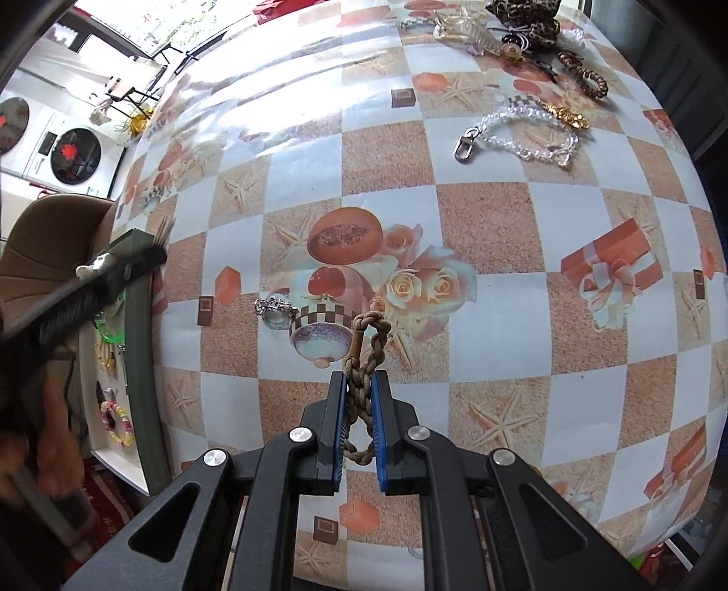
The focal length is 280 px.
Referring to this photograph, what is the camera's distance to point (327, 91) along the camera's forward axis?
0.207 meters

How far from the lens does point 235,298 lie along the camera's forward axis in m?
0.209

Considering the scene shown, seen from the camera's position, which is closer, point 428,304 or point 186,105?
point 428,304

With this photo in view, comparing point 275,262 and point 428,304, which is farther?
point 275,262

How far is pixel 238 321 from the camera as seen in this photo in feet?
0.676

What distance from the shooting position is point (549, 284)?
14.4cm

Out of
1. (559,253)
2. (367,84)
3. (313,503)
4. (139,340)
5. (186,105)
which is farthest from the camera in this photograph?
(186,105)

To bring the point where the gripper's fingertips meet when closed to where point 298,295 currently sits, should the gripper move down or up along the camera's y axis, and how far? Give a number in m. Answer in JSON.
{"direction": "up", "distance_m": 0.047}

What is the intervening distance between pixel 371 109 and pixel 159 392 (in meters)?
0.339

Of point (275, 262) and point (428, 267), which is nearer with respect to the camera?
point (428, 267)

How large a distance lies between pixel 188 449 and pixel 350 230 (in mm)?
253

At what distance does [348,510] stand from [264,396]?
4.18 inches

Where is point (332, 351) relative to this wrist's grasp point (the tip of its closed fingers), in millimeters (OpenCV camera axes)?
(-17, -10, 51)

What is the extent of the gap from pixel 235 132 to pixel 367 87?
14.7 centimetres

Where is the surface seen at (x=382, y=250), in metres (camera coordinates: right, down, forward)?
(0.017, -0.038, 0.178)

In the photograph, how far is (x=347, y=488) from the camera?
0.168m

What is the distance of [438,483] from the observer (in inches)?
2.14

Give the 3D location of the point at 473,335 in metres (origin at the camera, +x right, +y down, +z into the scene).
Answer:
(0.070, 0.015, 0.157)

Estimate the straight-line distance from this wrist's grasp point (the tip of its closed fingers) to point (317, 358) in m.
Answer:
0.061

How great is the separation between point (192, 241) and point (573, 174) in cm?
33.4

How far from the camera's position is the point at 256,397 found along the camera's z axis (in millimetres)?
195

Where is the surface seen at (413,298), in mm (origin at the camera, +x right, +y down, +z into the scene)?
(35, -7, 170)

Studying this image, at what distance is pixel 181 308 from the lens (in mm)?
229

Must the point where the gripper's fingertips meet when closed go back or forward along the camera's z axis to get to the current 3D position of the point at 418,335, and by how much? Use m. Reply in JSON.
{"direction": "forward", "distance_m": 0.037}

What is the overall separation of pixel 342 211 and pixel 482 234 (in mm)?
96

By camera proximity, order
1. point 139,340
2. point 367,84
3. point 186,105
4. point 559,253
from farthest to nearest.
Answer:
point 186,105 → point 139,340 → point 367,84 → point 559,253

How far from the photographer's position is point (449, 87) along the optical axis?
17.3 cm
